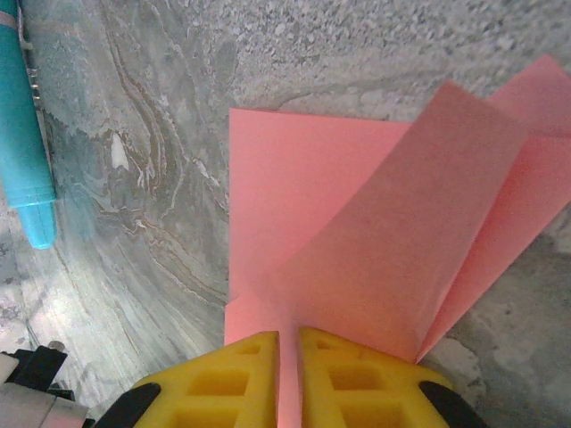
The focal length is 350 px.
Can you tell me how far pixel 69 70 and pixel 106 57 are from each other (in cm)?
6.4

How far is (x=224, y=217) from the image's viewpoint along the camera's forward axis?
0.115 meters

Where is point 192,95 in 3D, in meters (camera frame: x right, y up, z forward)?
(-0.032, 0.040, 0.116)

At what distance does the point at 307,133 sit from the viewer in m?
0.083

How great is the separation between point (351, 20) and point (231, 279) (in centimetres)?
8.3

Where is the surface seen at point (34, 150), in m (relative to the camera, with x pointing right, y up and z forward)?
(-0.195, 0.050, 0.267)

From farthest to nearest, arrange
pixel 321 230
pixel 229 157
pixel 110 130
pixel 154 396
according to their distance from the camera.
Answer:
pixel 110 130, pixel 229 157, pixel 321 230, pixel 154 396

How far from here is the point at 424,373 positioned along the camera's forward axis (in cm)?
6.7

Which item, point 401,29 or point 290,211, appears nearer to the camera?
point 401,29

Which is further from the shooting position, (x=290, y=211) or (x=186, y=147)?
(x=186, y=147)

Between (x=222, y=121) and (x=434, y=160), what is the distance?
0.219 feet

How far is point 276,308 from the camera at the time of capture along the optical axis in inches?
3.96

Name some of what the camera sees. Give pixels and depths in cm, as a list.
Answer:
- paper plane (357,232): 7.6 cm

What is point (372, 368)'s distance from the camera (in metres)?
0.071

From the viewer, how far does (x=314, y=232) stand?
86 mm

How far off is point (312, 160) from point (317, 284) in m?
0.031

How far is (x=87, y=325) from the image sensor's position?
0.285m

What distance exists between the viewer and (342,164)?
0.252ft
